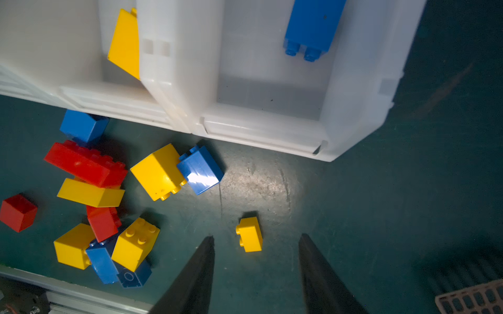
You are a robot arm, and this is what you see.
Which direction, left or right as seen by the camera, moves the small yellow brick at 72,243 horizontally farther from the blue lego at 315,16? Left.
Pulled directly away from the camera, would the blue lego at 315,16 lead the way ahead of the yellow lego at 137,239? No.
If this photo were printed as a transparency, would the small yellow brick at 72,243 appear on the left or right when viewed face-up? Left.
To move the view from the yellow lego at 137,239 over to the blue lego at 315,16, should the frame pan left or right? Right.
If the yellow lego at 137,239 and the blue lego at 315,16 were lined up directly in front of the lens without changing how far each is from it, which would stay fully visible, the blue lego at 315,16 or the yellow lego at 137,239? The blue lego.
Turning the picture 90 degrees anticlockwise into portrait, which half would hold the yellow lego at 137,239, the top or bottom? Bottom.
